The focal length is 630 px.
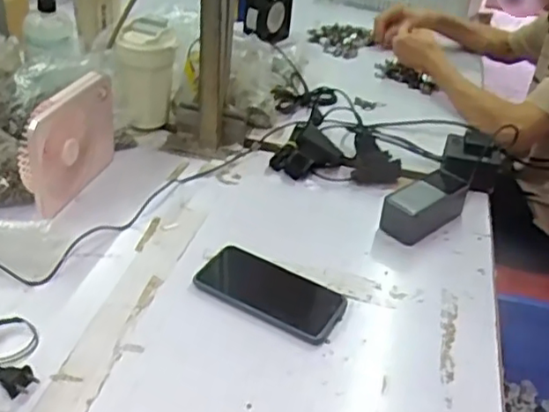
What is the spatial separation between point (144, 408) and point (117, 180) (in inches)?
17.26

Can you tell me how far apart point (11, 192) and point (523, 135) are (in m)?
0.746

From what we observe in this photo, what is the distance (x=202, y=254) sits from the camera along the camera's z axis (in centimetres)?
75.6

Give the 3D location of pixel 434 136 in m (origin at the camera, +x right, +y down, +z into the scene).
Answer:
(0.262, -0.114, 1.017)

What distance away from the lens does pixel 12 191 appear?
2.542ft

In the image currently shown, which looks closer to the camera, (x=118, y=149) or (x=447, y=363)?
(x=447, y=363)

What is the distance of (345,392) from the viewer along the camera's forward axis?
0.600 metres

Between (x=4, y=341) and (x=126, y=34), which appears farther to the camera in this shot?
(x=126, y=34)

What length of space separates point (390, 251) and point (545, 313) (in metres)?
0.327

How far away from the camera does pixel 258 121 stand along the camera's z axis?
38.31 inches

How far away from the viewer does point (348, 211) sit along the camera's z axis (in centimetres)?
84.9

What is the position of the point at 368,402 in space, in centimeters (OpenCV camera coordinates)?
(8.9, 18.5, 59.1)

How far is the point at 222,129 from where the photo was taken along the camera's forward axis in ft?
3.143

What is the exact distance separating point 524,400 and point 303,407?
0.536 meters

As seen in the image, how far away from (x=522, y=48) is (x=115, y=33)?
3.150 ft

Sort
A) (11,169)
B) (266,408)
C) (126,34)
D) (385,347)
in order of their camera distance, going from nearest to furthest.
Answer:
1. (266,408)
2. (385,347)
3. (11,169)
4. (126,34)

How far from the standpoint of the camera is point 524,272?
123.2 cm

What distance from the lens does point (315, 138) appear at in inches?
36.82

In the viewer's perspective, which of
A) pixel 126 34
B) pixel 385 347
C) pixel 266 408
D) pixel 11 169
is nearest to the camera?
pixel 266 408

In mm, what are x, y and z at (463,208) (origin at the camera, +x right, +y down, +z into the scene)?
(263, 4, 861)

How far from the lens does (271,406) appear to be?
1.919 feet

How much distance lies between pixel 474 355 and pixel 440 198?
0.225 m

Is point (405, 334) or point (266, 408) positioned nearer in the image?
point (266, 408)
